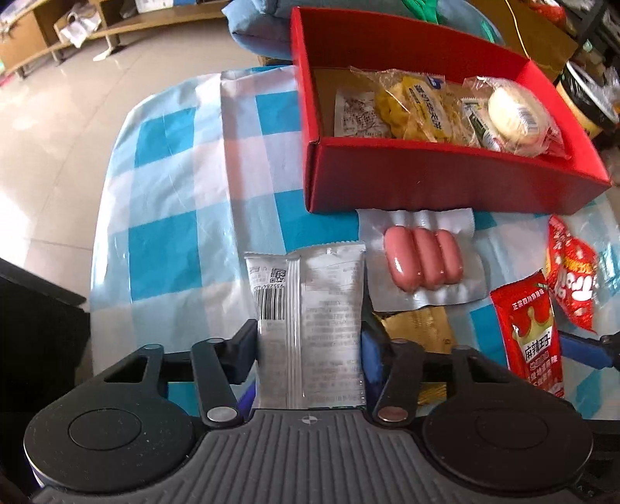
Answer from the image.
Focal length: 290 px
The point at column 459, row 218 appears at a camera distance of 18.8 centimetres.
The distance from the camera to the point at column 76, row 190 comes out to 47.8 centimetres.
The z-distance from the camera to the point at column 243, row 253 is 17.8 centimetres.
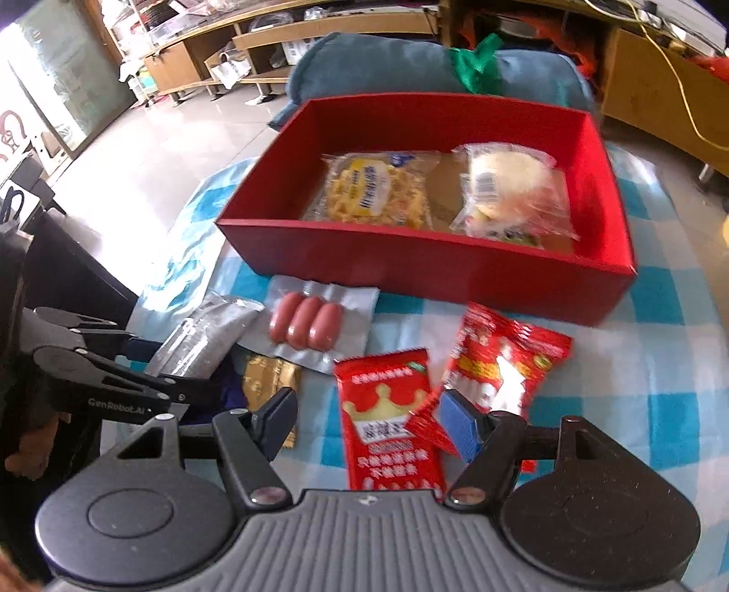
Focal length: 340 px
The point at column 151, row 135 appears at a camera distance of 126.4 centimetres.
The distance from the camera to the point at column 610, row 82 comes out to 47.3 centimetres.
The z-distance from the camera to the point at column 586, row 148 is 22.5 centimetres.
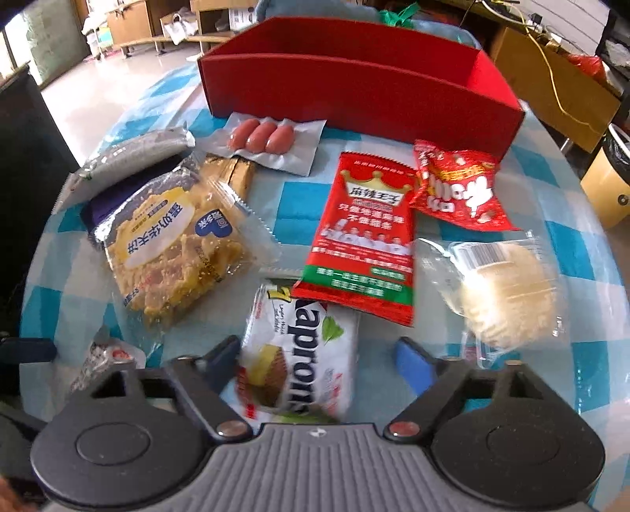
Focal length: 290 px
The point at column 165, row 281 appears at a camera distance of 14.6 centimetres.
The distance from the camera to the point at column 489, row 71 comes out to 22.5 centimetres.
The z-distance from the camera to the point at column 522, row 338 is 11.8 centimetres.
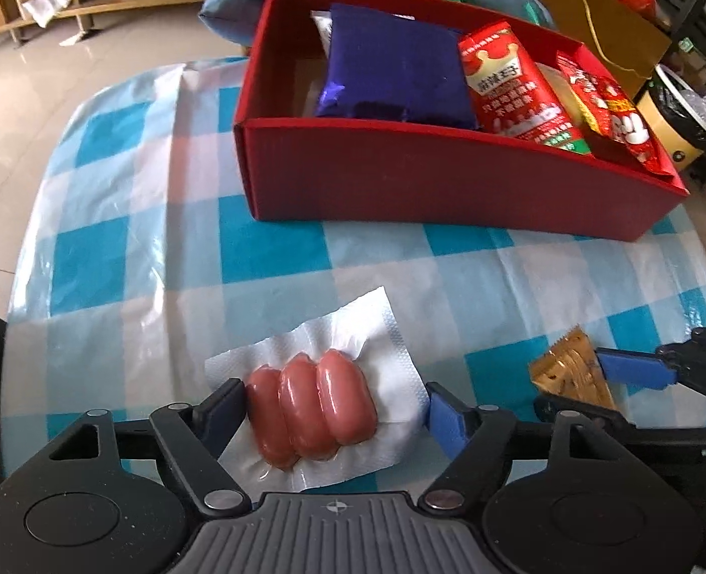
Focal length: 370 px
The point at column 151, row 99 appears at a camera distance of 22.9 centimetres.
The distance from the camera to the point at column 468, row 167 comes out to 16.6 centimetres.
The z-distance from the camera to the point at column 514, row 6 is 30.1 centimetres.
